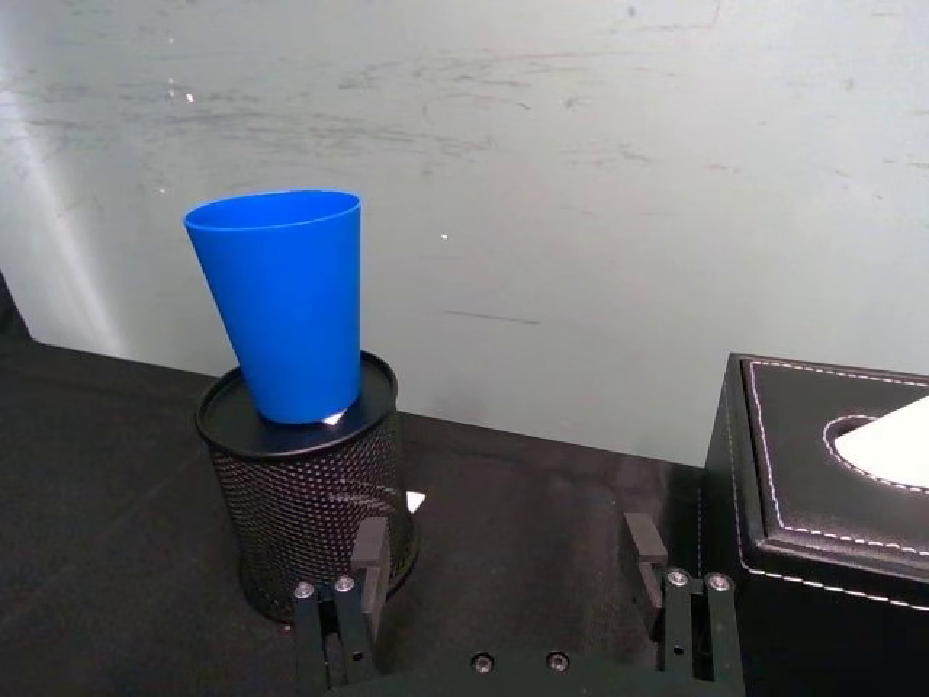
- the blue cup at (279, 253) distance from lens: 0.187 m.
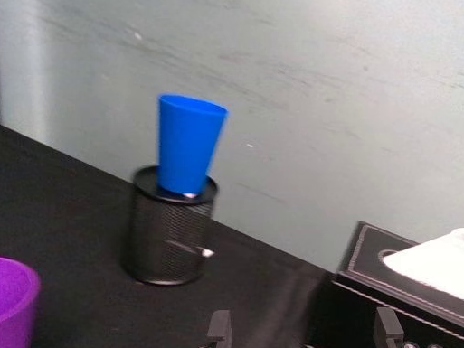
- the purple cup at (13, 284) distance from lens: 0.222 m.
